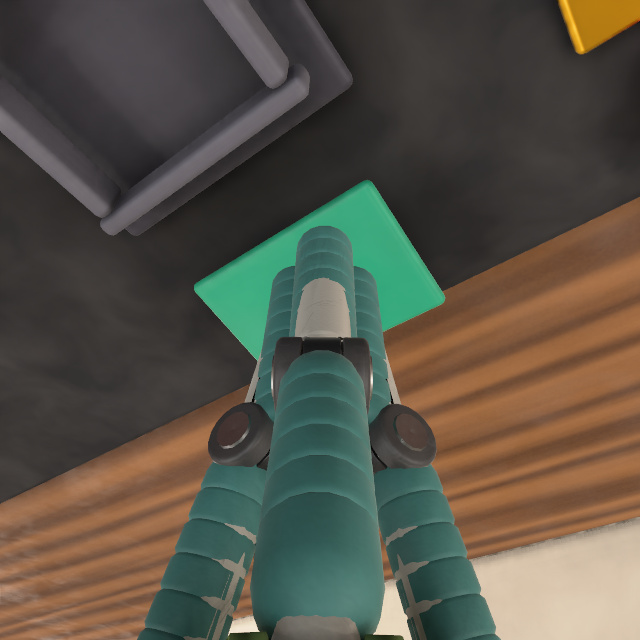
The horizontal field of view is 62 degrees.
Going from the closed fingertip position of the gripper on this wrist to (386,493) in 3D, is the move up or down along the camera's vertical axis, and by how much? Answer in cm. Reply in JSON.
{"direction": "down", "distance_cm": 3.8}

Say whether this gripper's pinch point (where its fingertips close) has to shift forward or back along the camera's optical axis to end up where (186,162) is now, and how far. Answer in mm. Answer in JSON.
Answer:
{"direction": "forward", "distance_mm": 60}

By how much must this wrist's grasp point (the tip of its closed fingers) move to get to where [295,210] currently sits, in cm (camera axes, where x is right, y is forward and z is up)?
(-1.2, 11.1, 4.4)

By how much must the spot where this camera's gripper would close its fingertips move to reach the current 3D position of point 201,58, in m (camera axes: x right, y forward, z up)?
(-0.043, 0.057, 0.087)

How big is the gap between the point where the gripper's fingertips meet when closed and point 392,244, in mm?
93

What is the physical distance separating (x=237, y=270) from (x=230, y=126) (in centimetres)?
6.7

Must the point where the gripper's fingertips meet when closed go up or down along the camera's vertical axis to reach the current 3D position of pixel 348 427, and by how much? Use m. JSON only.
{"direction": "down", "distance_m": 0.020}

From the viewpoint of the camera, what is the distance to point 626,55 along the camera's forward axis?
0.646 ft

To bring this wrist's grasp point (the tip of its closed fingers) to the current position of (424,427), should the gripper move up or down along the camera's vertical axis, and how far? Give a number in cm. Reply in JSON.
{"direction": "down", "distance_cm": 2.7}

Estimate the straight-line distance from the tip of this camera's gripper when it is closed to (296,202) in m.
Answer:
0.118

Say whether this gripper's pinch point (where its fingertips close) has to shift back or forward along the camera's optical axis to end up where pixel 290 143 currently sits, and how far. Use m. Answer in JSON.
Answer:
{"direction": "forward", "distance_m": 0.089}

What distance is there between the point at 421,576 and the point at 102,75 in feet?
0.636

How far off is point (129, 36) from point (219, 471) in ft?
0.524

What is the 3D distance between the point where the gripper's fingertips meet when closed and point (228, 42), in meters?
0.110

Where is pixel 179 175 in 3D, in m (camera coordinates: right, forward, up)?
(-0.051, 0.195, 0.053)

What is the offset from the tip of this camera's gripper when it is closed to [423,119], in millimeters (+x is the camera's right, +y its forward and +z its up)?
(40, 81, 75)

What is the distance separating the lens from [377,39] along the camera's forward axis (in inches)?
7.65

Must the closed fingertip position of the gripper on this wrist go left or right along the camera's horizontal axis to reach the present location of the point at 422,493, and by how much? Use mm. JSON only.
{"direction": "right", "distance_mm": 18}

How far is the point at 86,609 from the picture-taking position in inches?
25.31

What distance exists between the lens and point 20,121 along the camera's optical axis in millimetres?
186
